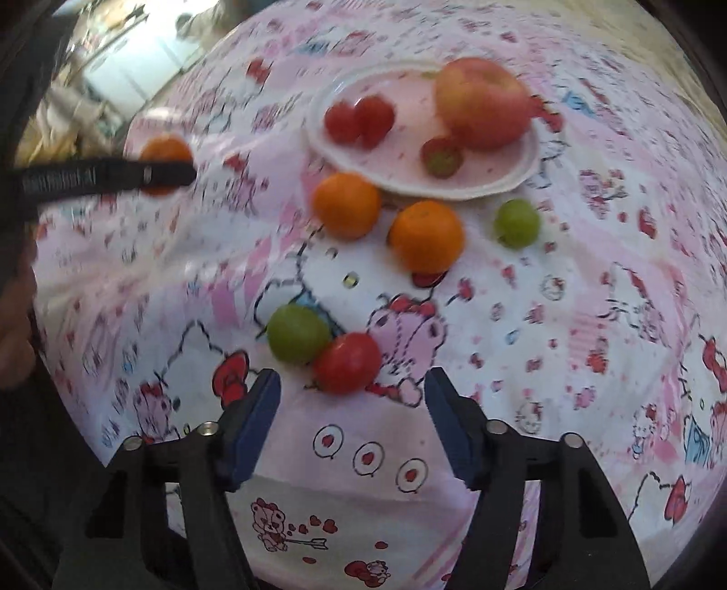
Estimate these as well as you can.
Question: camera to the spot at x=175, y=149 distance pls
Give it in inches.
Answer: 5.0 in from the camera.

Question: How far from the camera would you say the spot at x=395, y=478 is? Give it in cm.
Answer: Approximately 11.7 cm.

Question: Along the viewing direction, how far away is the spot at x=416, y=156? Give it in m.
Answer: Around 0.200 m.

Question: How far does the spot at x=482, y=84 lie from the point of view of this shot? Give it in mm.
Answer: Somewhere near 135 mm.

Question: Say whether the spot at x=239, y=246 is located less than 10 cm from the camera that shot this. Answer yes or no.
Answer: no

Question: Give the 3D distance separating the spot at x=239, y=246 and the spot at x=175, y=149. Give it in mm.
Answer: Best guess: 86 mm.

